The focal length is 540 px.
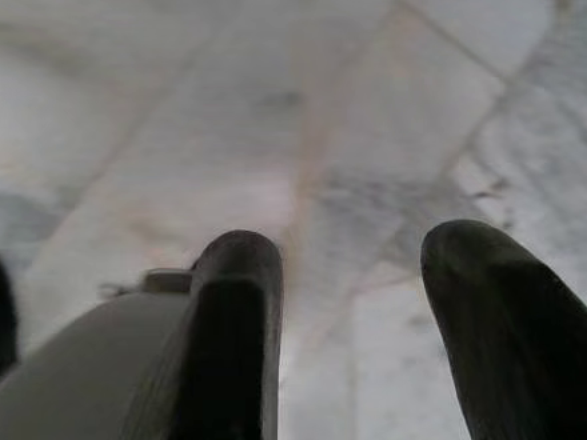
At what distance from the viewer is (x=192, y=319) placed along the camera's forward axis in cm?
6.9

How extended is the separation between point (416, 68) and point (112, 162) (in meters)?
0.363

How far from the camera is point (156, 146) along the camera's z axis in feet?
1.994

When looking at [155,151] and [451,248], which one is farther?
[155,151]

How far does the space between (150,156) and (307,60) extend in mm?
209

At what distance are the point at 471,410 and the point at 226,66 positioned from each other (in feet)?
1.886

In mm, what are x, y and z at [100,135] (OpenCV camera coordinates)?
(-217, -95, 606)

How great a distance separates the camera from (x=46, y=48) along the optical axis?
604mm

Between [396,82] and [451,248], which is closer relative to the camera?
[451,248]

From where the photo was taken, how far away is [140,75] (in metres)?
0.607

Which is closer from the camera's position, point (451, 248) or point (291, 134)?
point (451, 248)

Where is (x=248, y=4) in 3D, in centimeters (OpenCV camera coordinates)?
(-5.1, -24.5, 61.2)

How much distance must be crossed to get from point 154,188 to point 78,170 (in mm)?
88

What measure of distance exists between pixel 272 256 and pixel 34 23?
0.630 m

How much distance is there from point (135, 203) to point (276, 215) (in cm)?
16.0

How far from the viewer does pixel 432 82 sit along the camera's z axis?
0.625 meters

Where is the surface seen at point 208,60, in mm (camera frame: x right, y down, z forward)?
(-96, -180, 608)

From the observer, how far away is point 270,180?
2.015 feet

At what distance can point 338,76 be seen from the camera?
617mm

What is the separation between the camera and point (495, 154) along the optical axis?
24.78 inches

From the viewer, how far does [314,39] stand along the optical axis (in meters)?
0.615
